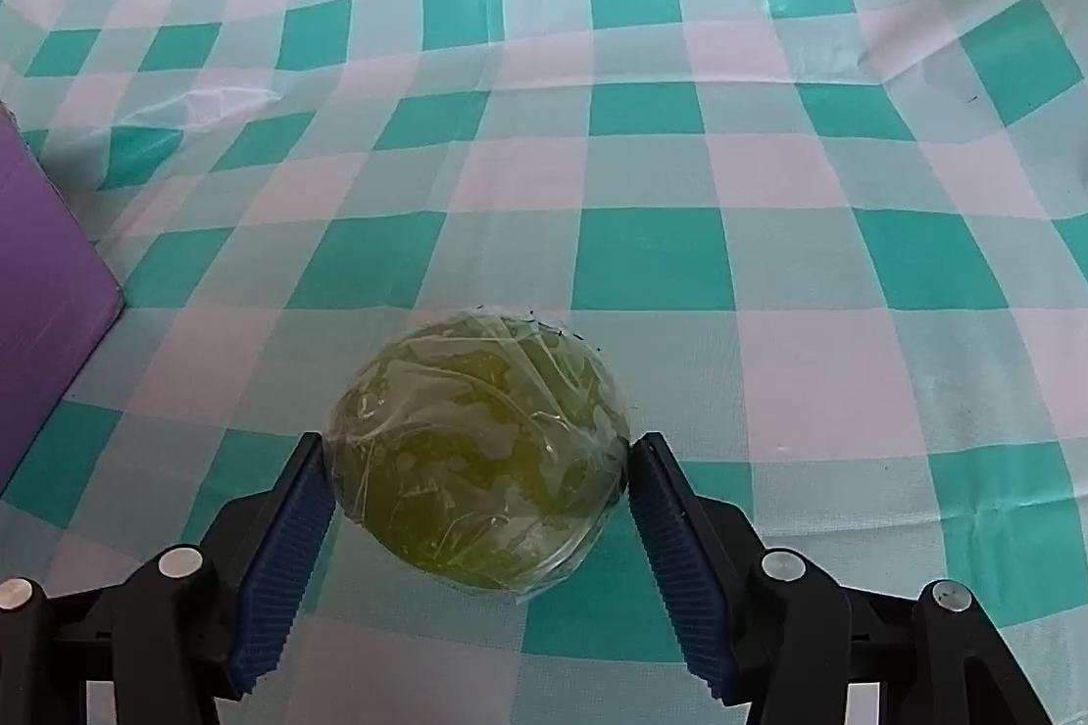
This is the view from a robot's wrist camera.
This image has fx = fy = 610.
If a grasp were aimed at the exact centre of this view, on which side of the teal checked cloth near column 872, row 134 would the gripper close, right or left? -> left
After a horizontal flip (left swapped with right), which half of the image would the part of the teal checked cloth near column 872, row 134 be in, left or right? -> left
